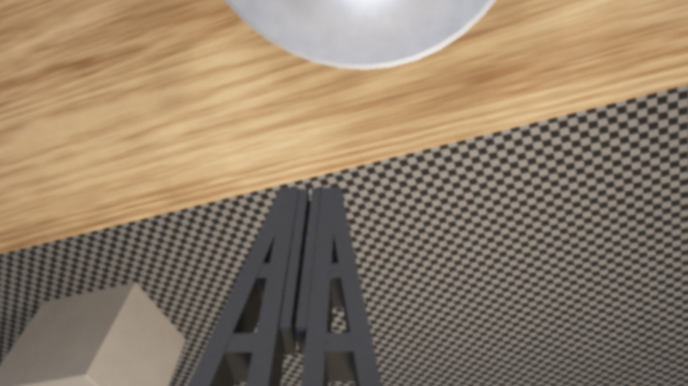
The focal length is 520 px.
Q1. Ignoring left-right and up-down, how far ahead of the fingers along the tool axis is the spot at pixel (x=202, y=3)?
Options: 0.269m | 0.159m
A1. 0.269m

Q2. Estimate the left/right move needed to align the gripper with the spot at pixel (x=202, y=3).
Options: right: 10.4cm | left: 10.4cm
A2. left: 10.4cm

